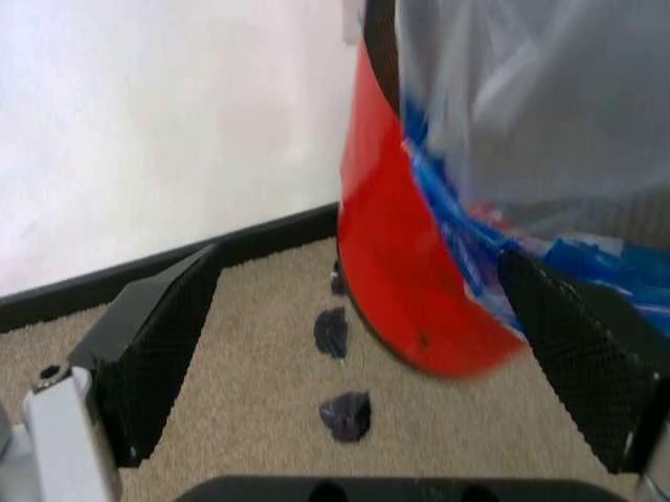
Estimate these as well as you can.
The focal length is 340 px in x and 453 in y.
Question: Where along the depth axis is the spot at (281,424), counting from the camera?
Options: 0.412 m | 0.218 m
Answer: 0.412 m

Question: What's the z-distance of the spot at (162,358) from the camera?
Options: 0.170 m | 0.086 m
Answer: 0.086 m

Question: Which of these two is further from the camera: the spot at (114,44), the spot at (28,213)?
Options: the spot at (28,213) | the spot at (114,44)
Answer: the spot at (28,213)

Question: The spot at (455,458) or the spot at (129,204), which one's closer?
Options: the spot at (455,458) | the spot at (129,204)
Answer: the spot at (455,458)

